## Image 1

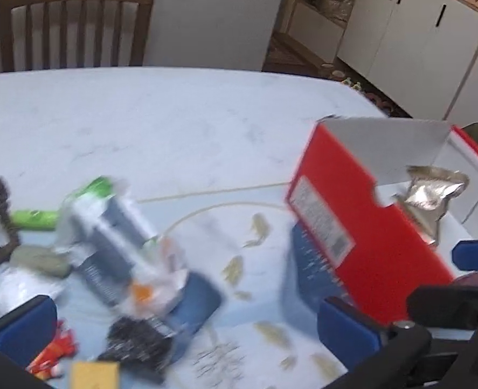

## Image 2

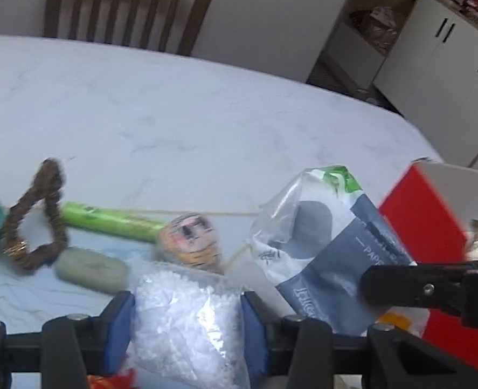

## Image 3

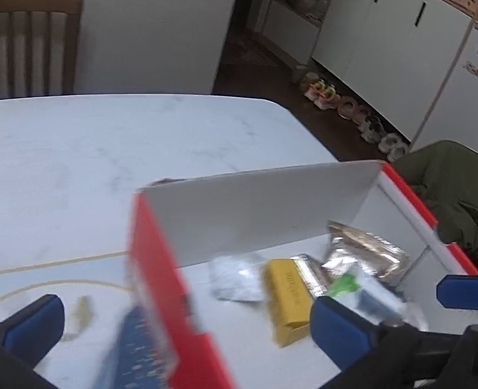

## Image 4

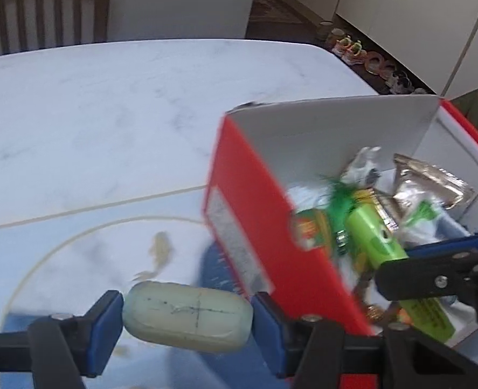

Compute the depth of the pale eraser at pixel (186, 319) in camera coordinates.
14.7 centimeters

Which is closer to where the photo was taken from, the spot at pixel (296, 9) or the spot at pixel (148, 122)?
The spot at pixel (148, 122)

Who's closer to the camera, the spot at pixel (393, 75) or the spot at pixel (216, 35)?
The spot at pixel (216, 35)

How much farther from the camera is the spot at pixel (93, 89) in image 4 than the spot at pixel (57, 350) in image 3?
16.7 centimeters

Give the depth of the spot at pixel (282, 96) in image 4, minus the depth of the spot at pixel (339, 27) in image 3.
-185.7 centimeters

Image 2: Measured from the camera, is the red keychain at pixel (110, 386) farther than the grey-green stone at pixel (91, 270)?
No

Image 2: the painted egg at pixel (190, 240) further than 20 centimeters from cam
Yes

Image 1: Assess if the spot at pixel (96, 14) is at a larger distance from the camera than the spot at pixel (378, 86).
No

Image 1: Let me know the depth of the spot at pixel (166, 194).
41.9 centimeters

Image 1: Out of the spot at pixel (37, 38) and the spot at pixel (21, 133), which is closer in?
The spot at pixel (21, 133)

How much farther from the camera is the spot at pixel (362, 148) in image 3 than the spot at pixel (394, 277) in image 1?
193.6 centimeters

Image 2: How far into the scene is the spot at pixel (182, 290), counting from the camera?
15.1 centimeters

